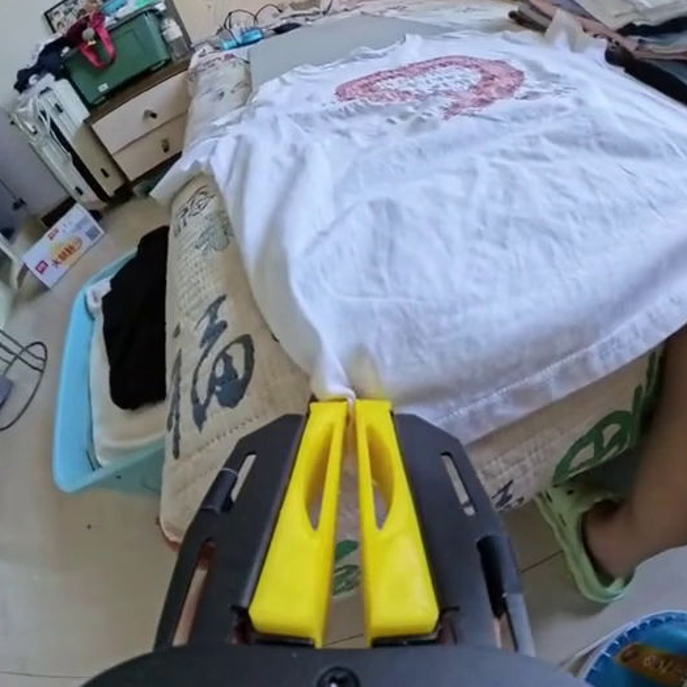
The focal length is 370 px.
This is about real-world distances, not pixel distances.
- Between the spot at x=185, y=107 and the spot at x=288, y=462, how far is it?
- Just about 180.7 centimeters.
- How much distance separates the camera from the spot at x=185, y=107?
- 137.3 centimeters from the camera.
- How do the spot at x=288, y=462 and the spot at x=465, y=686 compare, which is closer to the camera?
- The spot at x=465, y=686 is nearer the lens.
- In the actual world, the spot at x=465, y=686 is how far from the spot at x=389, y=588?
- They're about 2.5 centimeters apart.
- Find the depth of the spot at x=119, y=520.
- The camera is 68.0 centimeters from the spot at x=119, y=520.
